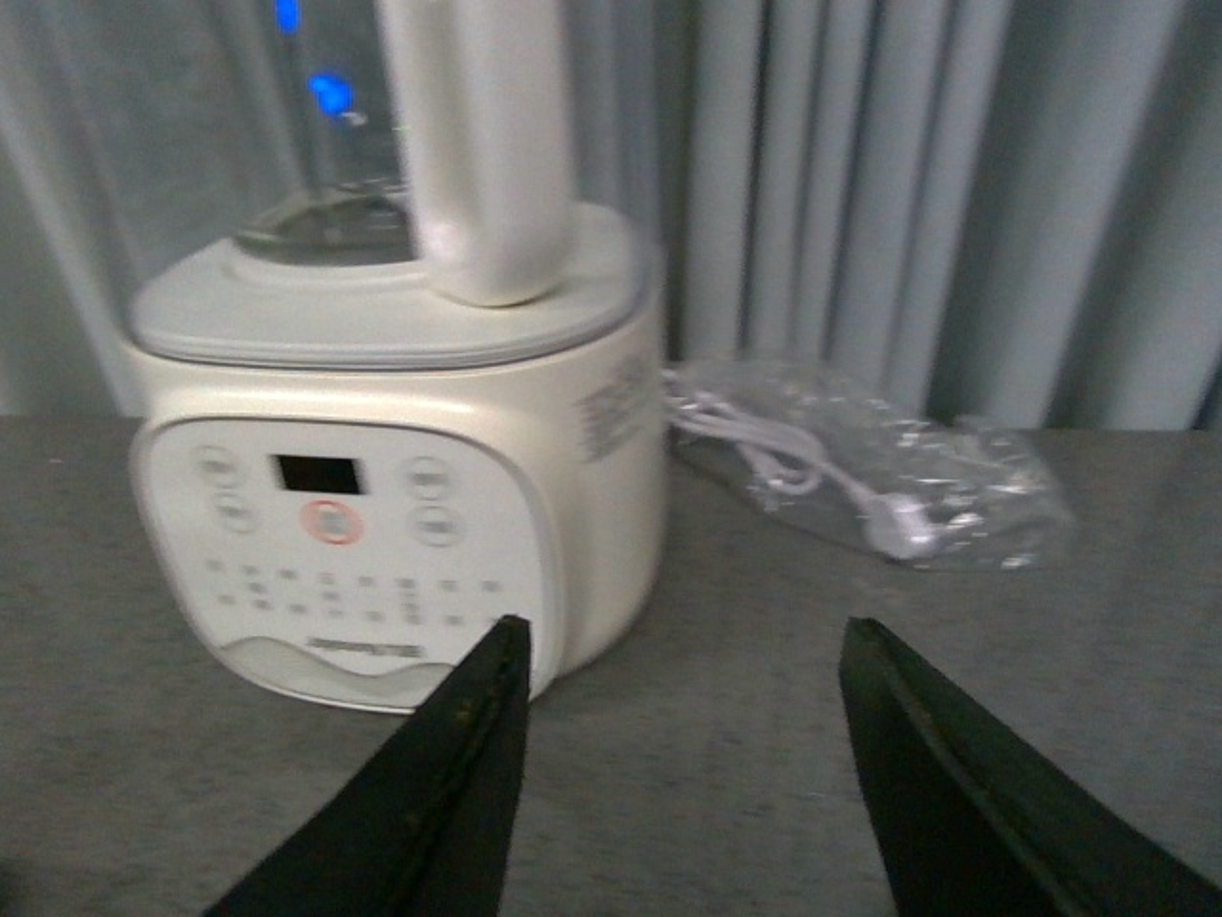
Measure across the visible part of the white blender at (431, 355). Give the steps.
Actual size: about 18.0 cm
Edges: (132, 355), (659, 355)
Size in the image = 659 - 132 = 527 px
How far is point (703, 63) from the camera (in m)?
0.415
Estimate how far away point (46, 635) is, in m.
0.380
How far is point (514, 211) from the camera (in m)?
0.224
